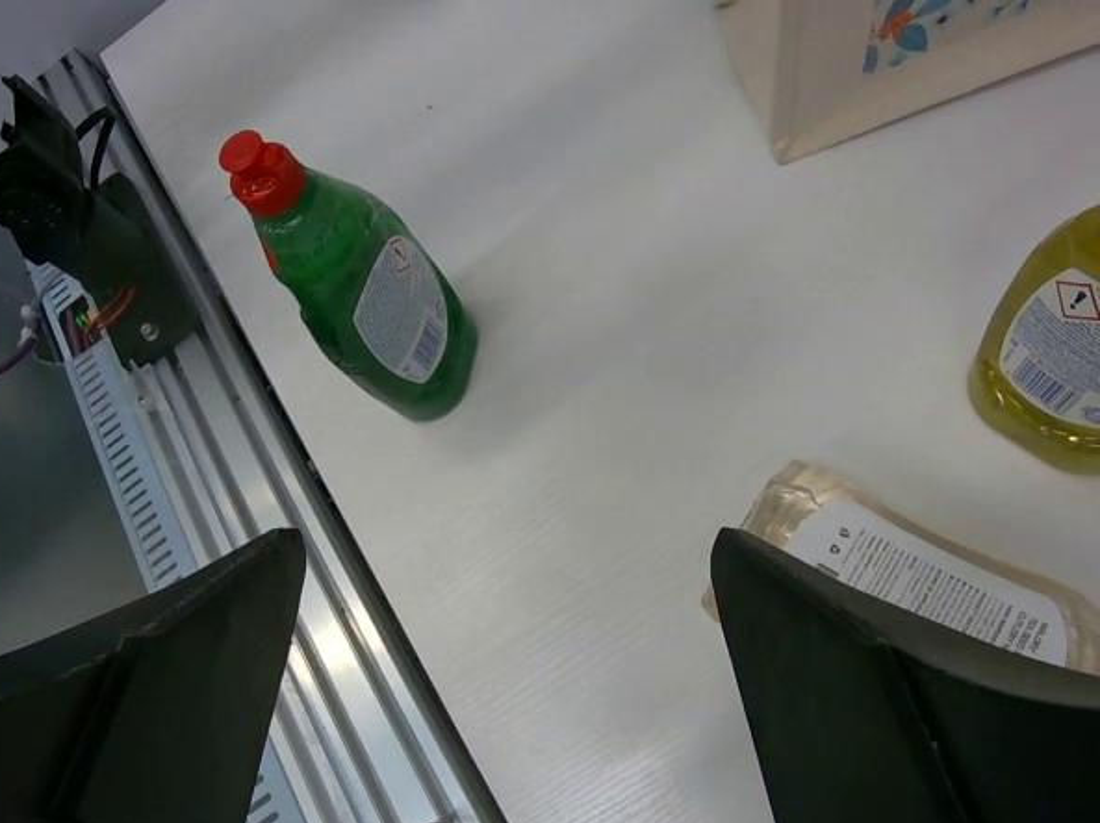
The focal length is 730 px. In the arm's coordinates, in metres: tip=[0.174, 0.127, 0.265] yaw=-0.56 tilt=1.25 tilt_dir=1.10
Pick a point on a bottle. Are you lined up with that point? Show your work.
Bottle: pixel (381, 310)
Where the gripper would land if lowered straight down: (644, 659)
Gap right in the image ≈ -0.109 m
Gap up in the image ≈ 0.166 m
Image right, in the arm's axes = (cos(yaw), sin(yaw)) = (cos(-0.56), sin(-0.56)) = (0.847, -0.531)
Image up, in the arm's axes = (-sin(yaw), cos(yaw)) = (0.531, 0.847)
Move = gap right · image right + gap up · image up = -0.109 · (0.847, -0.531) + 0.166 · (0.531, 0.847) = (-0.004, 0.198) m
Target = tip + move = (0.174, 0.127) + (-0.004, 0.198) = (0.170, 0.325) m
Length of the move = √((-0.004)² + 0.198²) = 0.198 m
Lined up (within 0.02 m)? 0.198 ≥ 0.02, so no
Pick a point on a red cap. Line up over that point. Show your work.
Red cap: pixel (269, 177)
Where the gripper would land if lowered straight down: (644, 659)
Gap right in the image ≈ -0.118 m
Gap up in the image ≈ 0.179 m
Image right, in the arm's axes = (cos(yaw), sin(yaw)) = (cos(-0.56), sin(-0.56)) = (0.847, -0.531)
Image up, in the arm's axes = (-sin(yaw), cos(yaw)) = (0.531, 0.847)
Move = gap right · image right + gap up · image up = -0.118 · (0.847, -0.531) + 0.179 · (0.531, 0.847) = (-0.005, 0.214) m
Target = tip + move = (0.174, 0.127) + (-0.005, 0.214) = (0.169, 0.341) m
Length of the move = √((-0.005)² + 0.214²) = 0.214 m
Already lined up (within 0.02 m)? 0.214 ≥ 0.02, so no
